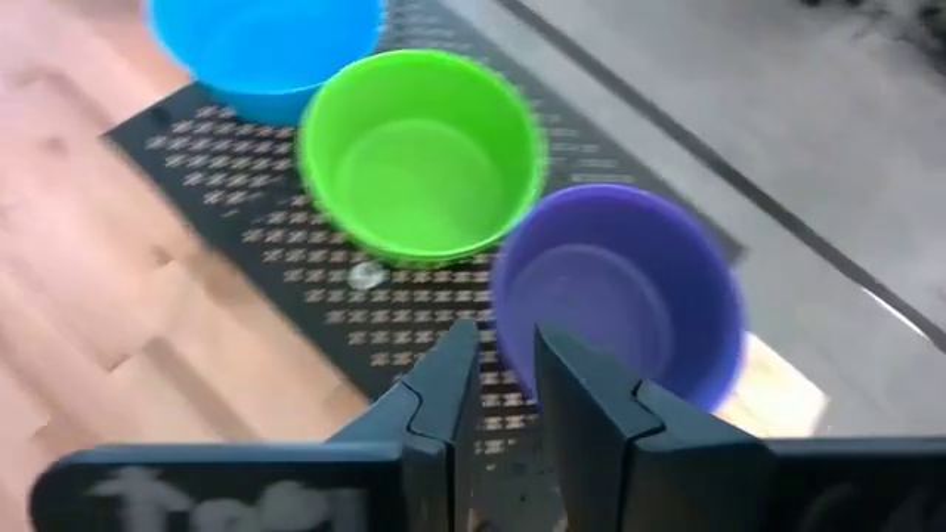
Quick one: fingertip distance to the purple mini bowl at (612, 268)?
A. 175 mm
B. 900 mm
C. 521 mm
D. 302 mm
A. 175 mm
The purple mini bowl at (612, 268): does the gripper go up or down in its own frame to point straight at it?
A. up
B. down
B. down
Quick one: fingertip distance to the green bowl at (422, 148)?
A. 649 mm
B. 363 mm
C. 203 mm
C. 203 mm
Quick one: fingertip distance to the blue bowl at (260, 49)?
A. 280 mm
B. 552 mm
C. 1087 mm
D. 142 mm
A. 280 mm
